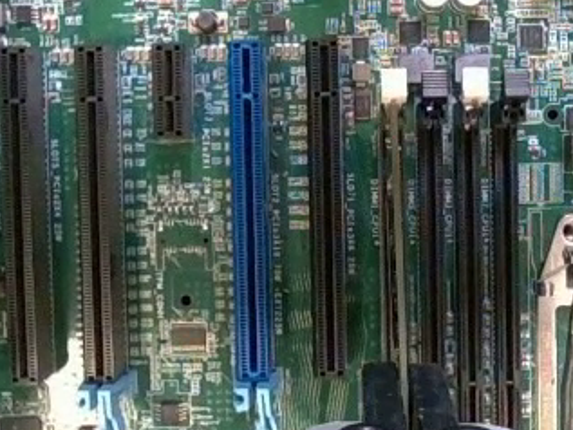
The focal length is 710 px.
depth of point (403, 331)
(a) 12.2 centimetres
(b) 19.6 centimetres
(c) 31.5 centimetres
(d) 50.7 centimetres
b
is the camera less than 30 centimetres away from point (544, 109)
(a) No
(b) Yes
b
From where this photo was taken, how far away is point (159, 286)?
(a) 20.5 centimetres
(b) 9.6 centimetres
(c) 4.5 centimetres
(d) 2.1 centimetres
a
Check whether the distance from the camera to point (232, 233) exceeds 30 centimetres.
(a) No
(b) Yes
a
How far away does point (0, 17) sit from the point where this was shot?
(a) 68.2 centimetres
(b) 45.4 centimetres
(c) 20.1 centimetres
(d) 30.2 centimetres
c
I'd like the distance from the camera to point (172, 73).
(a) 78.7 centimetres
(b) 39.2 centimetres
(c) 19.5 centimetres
c
